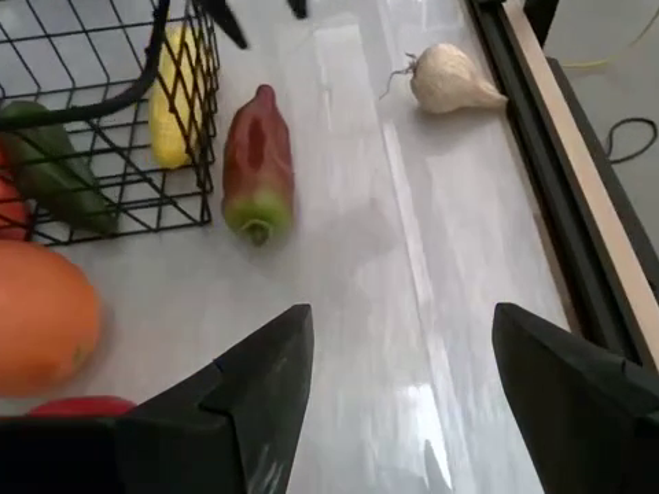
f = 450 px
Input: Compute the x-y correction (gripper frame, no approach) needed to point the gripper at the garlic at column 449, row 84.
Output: 0.047 metres right and 0.054 metres up.
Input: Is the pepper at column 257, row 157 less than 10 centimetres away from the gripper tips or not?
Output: No.
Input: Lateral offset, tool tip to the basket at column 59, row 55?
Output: 0.255 metres left.
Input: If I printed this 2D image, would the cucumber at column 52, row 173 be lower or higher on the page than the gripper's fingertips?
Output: Higher.
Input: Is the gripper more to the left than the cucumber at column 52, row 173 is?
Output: No.
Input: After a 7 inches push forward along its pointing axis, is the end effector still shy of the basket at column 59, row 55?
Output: Yes.
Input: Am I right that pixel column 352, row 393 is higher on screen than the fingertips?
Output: No.
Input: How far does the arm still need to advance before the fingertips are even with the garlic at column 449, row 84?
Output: Approximately 0.221 metres.
